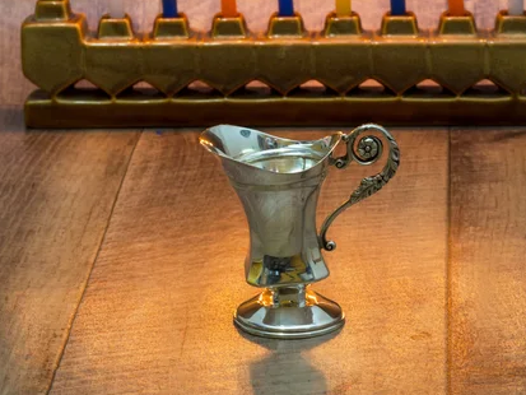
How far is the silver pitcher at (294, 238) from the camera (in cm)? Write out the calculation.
Edges: (299, 140), (299, 338)
True span ≈ 8.1 cm
Span in pixels = 338 - 140 = 198 px
Focal length ≈ 2720 px
Depth = focal length · true span / span in pixels = 2720 · 8.1 / 198 = 111.3 cm
